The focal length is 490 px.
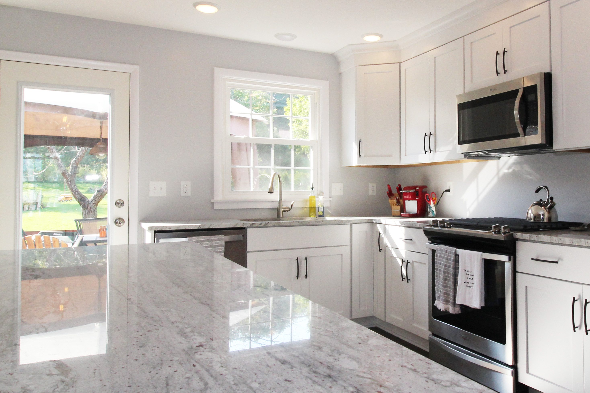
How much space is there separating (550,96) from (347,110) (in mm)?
1882

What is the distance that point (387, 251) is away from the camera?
351 centimetres

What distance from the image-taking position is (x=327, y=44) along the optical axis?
12.9 ft

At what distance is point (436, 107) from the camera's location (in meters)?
3.35

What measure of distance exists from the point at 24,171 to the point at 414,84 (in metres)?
2.72

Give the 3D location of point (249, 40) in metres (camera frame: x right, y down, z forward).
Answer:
(-0.33, -1.24, 3.90)

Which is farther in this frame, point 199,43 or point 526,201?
point 199,43

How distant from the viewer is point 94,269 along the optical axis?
135 cm

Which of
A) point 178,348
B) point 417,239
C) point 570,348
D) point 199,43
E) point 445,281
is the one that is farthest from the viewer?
point 199,43

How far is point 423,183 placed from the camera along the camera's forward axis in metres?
4.09

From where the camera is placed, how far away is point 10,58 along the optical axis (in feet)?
11.0

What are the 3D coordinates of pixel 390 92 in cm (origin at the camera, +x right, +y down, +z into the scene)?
(78, -84, 381)

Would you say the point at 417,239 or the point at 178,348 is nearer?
the point at 178,348

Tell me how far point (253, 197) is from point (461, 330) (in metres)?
1.96

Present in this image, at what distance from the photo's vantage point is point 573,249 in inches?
79.3

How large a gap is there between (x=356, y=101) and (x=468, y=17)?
117cm

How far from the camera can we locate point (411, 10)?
3.10 metres

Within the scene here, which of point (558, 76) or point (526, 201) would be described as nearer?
point (558, 76)

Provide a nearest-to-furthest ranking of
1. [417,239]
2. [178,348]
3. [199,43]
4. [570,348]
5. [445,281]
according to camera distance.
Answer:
[178,348]
[570,348]
[445,281]
[417,239]
[199,43]

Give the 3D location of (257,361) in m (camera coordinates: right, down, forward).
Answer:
(-0.04, 0.20, 0.61)

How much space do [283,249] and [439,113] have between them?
145 cm

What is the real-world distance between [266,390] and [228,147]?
347 centimetres

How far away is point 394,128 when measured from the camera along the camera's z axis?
3787 millimetres
